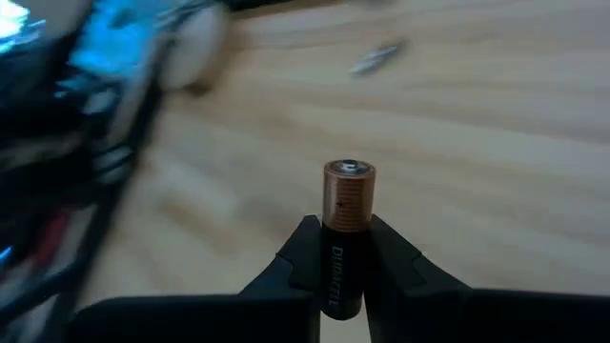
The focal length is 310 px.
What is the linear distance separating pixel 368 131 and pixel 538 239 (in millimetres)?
142

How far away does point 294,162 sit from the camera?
31.0cm

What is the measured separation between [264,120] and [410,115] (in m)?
0.173

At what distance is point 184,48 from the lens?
0.476 m

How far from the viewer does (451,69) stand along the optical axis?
0.774 ft

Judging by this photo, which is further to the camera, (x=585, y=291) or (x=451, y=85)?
(x=451, y=85)

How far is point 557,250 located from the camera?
0.551 ft

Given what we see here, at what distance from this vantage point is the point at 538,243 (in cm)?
17.4

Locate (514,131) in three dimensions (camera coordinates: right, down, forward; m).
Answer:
(0.132, -0.027, 0.197)

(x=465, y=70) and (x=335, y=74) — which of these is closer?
(x=465, y=70)

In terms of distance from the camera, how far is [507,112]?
203 mm

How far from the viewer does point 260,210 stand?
32.1 cm

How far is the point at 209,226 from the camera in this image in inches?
14.40

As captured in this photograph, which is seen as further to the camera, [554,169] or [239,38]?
[239,38]

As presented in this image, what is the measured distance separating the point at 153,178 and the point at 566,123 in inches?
19.85

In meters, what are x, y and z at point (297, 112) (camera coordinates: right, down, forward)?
(-0.010, -0.063, 0.327)

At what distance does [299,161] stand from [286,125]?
0.051 metres
